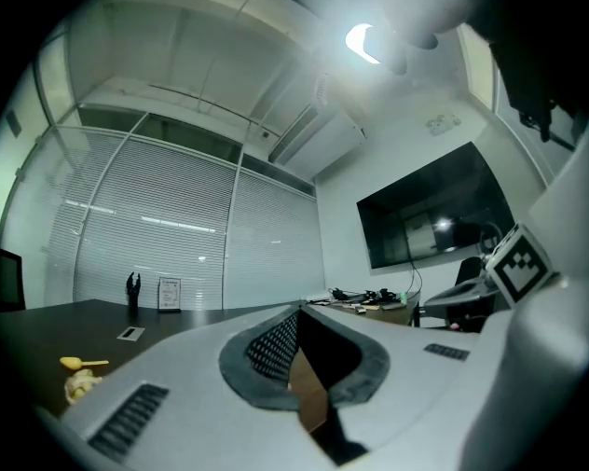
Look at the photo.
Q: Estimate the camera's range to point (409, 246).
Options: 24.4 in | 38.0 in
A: 38.0 in
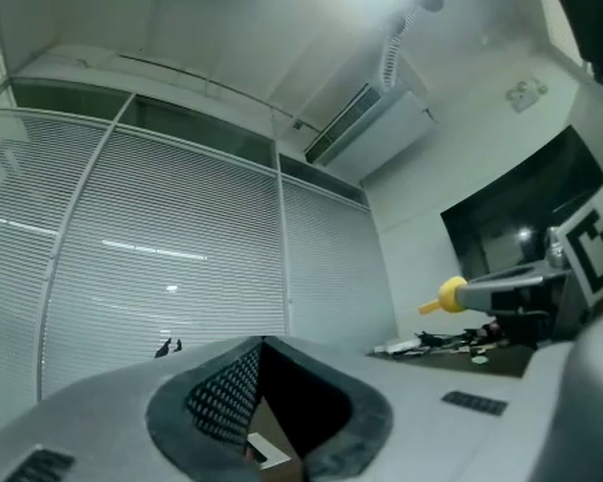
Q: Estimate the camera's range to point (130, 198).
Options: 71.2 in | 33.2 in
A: 33.2 in
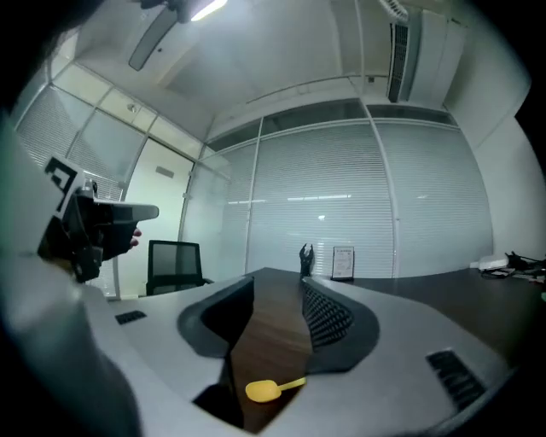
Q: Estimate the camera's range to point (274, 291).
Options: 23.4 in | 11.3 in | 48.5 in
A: 23.4 in
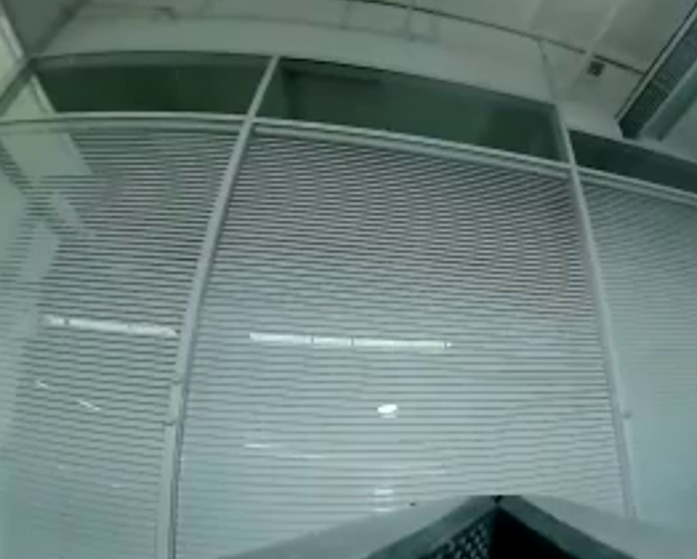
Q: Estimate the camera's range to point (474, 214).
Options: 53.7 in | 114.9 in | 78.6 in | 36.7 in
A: 53.7 in
